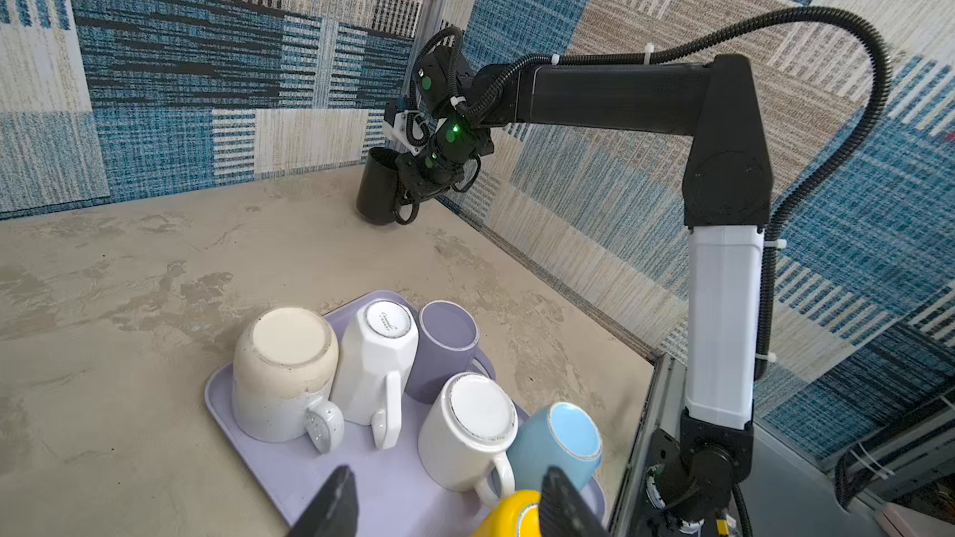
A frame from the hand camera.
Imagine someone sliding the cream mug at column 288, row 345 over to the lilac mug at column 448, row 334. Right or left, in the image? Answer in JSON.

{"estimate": "right"}

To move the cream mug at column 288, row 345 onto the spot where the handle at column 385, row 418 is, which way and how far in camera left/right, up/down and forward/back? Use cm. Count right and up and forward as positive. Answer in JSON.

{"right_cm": 7.5, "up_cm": -7.9, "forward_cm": 5.5}

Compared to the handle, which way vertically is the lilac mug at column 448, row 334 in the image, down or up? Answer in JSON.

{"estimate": "up"}

